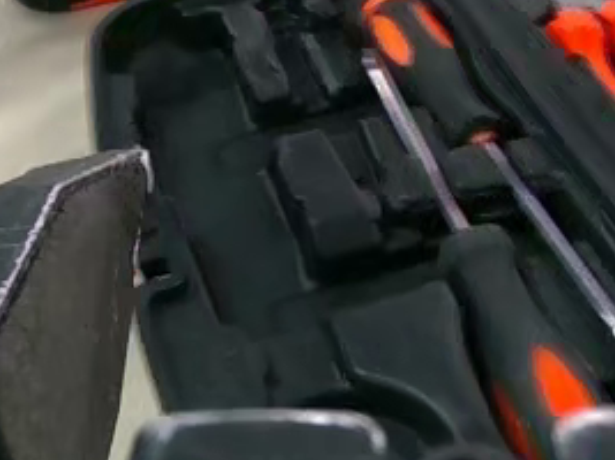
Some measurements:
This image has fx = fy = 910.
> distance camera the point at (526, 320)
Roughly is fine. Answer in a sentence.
Its depth is about 24 cm.
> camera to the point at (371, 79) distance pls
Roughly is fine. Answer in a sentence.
It's about 32 cm away.
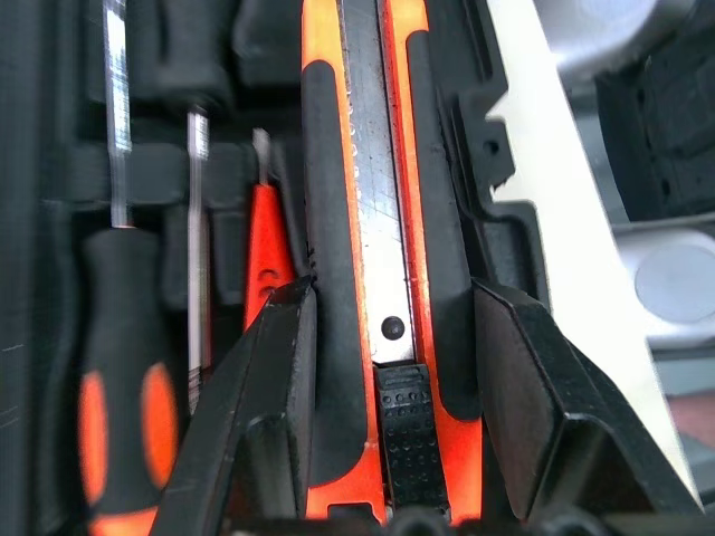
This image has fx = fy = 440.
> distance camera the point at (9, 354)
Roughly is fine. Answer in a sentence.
Its depth is about 11 cm.
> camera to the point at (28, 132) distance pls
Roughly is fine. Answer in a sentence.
It's about 12 cm away.
